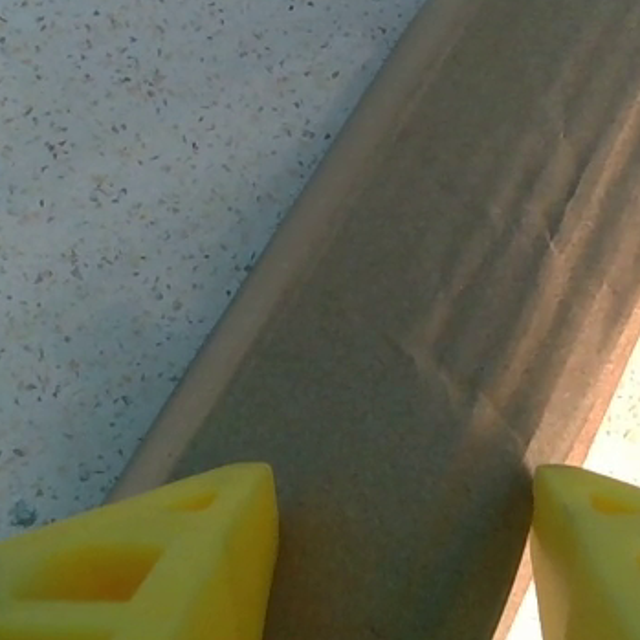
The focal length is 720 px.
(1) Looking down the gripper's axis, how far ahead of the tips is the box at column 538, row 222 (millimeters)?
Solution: 37 mm.
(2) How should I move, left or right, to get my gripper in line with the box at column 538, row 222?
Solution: Right.
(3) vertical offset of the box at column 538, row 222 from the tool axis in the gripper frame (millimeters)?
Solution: 23 mm up.
